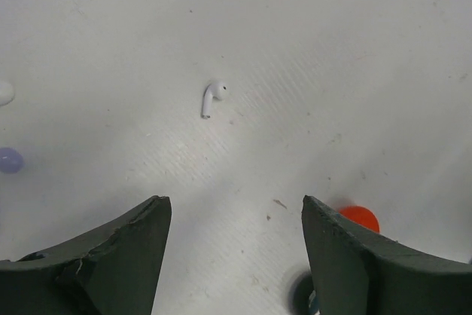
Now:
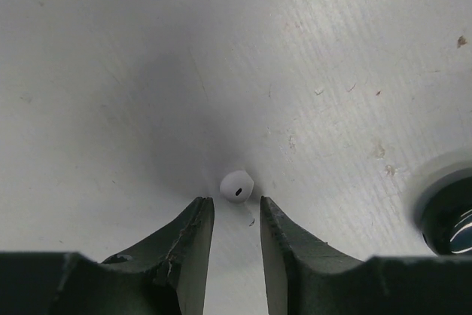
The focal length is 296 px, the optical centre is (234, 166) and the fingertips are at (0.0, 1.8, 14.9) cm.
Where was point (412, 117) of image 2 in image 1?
[264, 257]
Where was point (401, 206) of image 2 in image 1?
[281, 307]
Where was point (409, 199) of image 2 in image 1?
[283, 301]
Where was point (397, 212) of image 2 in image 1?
[280, 312]
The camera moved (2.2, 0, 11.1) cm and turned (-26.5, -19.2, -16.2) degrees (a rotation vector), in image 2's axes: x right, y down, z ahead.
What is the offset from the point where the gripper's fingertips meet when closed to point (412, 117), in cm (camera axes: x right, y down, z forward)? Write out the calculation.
In image 1: (264, 257)
Lens distortion: too large to triangulate
Estimated depth ≈ 13.2 cm
Right of the camera ≈ 8.1 cm
Down from the camera ≈ -2.2 cm
Offset = (right, down, depth) - fingertips = (8.1, -2.2, 13.2) - (0.0, 1.8, 14.9) = (8.1, -4.0, -1.7) cm
Between the fingers? no
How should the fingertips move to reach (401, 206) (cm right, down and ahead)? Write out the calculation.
In image 1: (281, 307)
Lens distortion: too large to triangulate
Estimated depth ≈ 15.4 cm
Right of the camera = (x - centre x) * depth / focal length = (401 - 234) * 15.4 / 296 = 8.7 cm
Down from the camera = (y - centre y) * depth / focal length = (206 - 166) * 15.4 / 296 = 2.1 cm
Offset = (right, down, depth) - fingertips = (8.7, 2.1, 15.4) - (0.0, 1.8, 14.9) = (8.7, 0.3, 0.5) cm
Between the fingers? no
